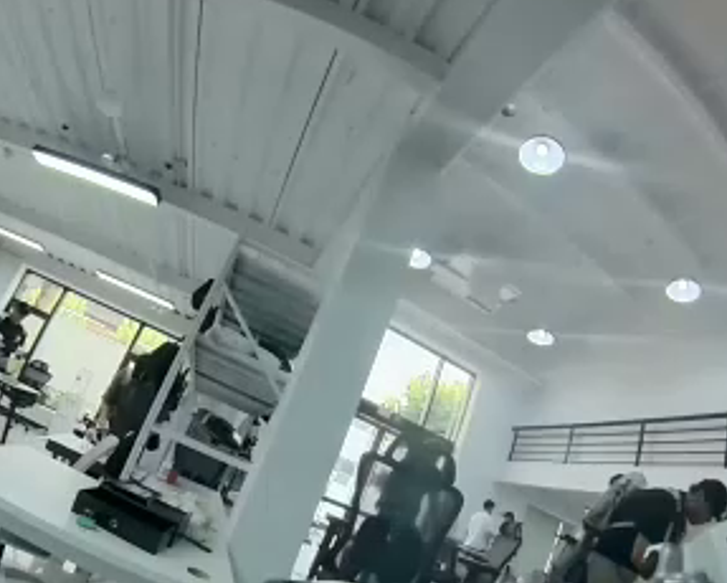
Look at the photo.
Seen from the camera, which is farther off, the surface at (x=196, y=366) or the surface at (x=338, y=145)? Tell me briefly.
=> The surface at (x=338, y=145) lies farther out.
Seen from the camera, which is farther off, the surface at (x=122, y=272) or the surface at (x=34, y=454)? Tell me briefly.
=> The surface at (x=122, y=272) lies farther out.
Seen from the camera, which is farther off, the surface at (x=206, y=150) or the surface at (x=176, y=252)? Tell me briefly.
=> The surface at (x=176, y=252) lies farther out.
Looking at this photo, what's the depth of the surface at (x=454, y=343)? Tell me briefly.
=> Approximately 4.71 m.
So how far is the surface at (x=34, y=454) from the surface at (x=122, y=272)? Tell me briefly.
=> It's about 3.85 m.
